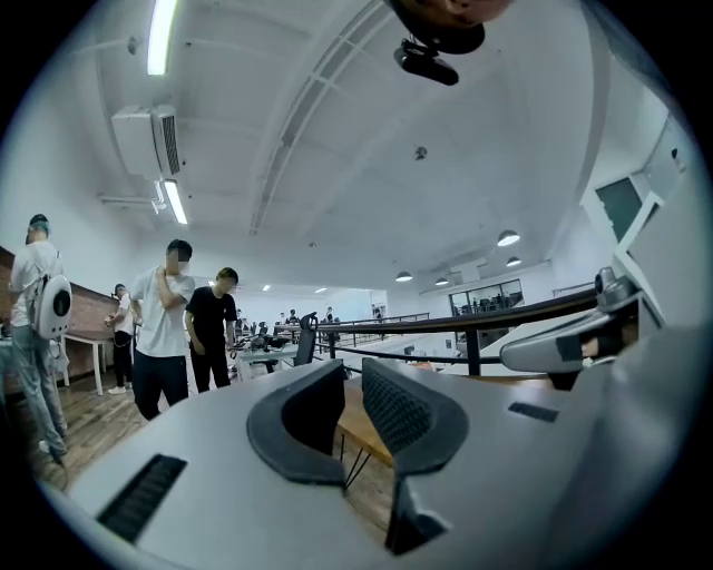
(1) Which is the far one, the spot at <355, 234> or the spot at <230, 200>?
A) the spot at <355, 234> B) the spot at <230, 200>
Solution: A
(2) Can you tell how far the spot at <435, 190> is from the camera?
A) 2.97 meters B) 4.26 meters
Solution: A
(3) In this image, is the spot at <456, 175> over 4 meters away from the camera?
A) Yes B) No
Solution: B
